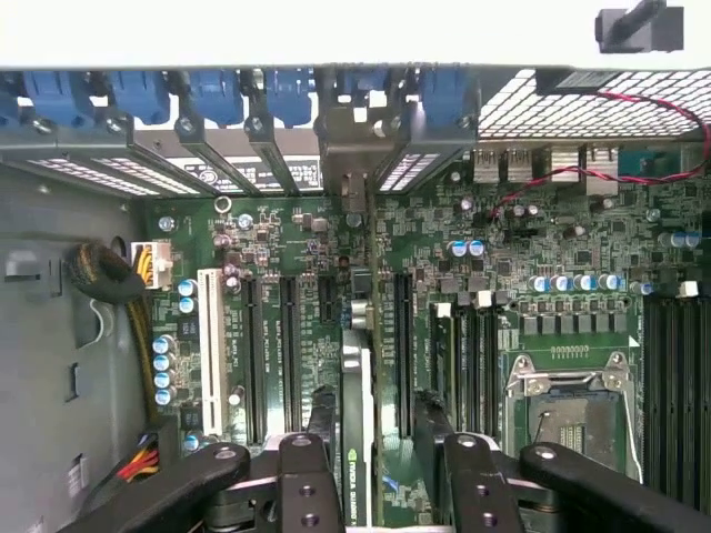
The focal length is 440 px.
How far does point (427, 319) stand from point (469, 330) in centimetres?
2.4

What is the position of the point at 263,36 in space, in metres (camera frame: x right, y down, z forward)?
(-0.018, -0.047, 0.086)

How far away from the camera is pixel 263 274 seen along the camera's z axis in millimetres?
237

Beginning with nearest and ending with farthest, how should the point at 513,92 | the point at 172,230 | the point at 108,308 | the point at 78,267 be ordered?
the point at 513,92
the point at 78,267
the point at 108,308
the point at 172,230

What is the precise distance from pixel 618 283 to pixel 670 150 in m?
0.07

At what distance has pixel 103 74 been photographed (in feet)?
0.36

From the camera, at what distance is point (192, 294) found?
231 mm

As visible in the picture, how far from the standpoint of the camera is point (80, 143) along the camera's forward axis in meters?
0.13

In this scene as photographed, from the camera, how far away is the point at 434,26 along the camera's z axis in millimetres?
88

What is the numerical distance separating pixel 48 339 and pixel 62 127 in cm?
8.4

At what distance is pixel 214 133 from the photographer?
0.428 feet

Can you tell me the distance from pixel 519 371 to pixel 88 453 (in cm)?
21.6

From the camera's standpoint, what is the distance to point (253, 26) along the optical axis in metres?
0.09

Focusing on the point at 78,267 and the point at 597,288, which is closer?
the point at 78,267

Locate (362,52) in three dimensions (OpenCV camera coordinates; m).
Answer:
(0.002, -0.044, 0.087)

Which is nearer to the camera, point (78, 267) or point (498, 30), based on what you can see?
point (498, 30)

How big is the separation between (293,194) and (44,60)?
15.2 centimetres

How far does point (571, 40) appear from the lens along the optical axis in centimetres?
9.0

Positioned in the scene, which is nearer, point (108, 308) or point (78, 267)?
point (78, 267)

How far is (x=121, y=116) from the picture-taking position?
12.4 cm

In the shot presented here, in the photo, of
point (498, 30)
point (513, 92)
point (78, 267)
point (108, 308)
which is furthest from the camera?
point (108, 308)

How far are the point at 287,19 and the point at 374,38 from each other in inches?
0.70

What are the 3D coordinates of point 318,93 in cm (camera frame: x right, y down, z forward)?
(-1.0, -5.1, 12.4)
